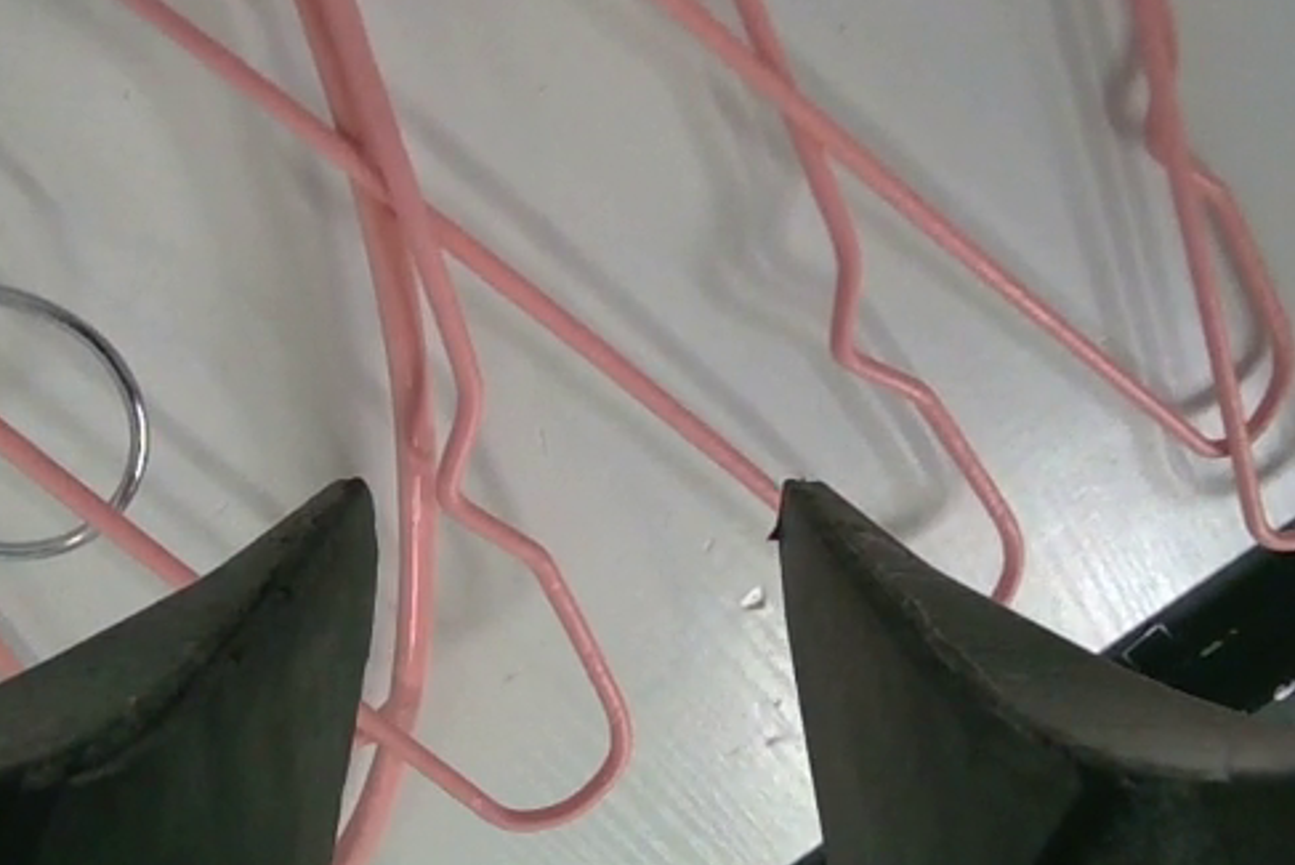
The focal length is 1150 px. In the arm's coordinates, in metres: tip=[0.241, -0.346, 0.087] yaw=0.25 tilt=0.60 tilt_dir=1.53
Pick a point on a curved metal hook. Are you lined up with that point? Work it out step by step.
Curved metal hook: pixel (14, 549)
Where the gripper would land, going straight down: (504, 337)
Error right in the image ≈ -0.095 m
Error up in the image ≈ -0.038 m
Image right, in the arm's axes = (cos(yaw), sin(yaw)) = (cos(0.25), sin(0.25)) = (0.969, 0.247)
Image up, in the arm's axes = (-sin(yaw), cos(yaw)) = (-0.247, 0.969)
Move = error right × image right + error up × image up = -0.095 × (0.969, 0.247) + (-0.038) × (-0.247, 0.969) = (-0.083, -0.060) m
Target = tip + move = (0.241, -0.346) + (-0.083, -0.060) = (0.158, -0.406) m
Length of the move = √((-0.083)² + (-0.060)²) = 0.102 m
Lined up (within 0.02 m)? 0.102 ≥ 0.02, so no
